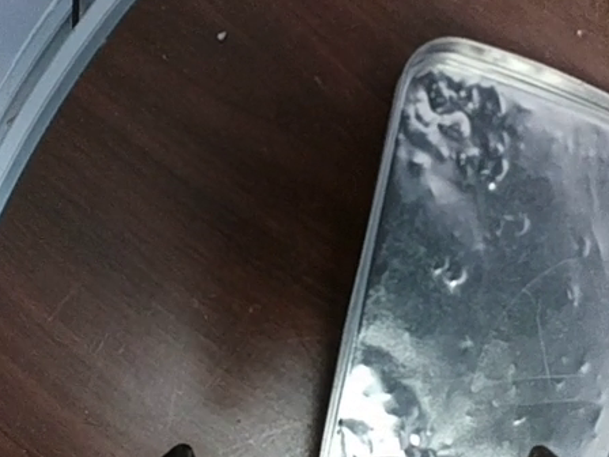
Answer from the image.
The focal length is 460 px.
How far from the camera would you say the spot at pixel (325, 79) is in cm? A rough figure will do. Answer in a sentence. Looking through the camera, the spot at pixel (325, 79) is about 15 cm away.
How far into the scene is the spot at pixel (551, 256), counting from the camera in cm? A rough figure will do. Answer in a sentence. The distance between the camera and the spot at pixel (551, 256) comes out to 16 cm.
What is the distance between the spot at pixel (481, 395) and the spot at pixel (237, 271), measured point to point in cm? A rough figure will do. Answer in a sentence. The 3D distance between the spot at pixel (481, 395) and the spot at pixel (237, 271) comes to 10 cm.
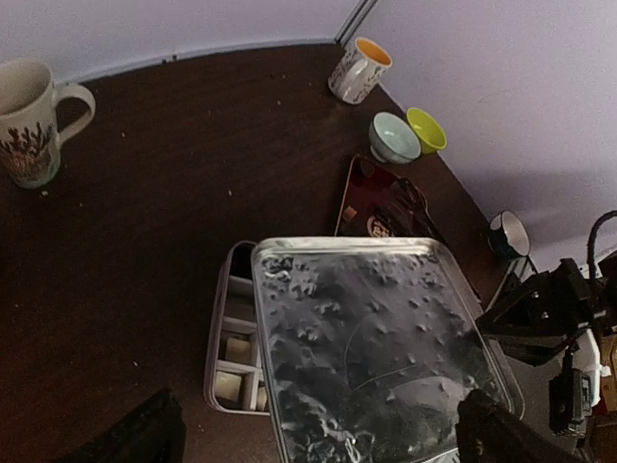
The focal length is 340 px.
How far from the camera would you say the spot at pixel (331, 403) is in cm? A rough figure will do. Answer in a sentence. Looking through the camera, the spot at pixel (331, 403) is about 19 cm away.
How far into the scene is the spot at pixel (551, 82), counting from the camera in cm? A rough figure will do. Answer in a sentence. The distance between the camera and the spot at pixel (551, 82) comes out to 53 cm.
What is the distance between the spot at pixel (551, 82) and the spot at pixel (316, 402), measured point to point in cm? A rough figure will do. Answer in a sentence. The 3D distance between the spot at pixel (551, 82) and the spot at pixel (316, 402) comes to 74 cm.
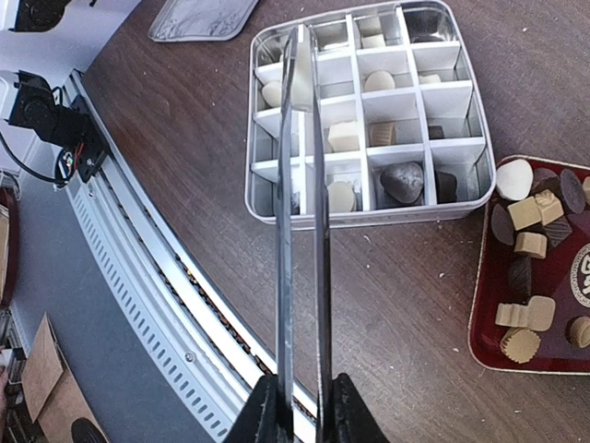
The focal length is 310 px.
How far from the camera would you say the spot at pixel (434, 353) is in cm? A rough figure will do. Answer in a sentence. Looking through the camera, the spot at pixel (434, 353) is about 22 cm away.
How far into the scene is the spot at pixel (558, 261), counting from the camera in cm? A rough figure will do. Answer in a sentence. The distance between the camera and the spot at pixel (558, 261) comes out to 19 cm.
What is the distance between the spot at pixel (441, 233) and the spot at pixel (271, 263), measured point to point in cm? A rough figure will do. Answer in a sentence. The 3D distance between the spot at pixel (441, 233) and the spot at pixel (271, 263) comes to 15 cm.
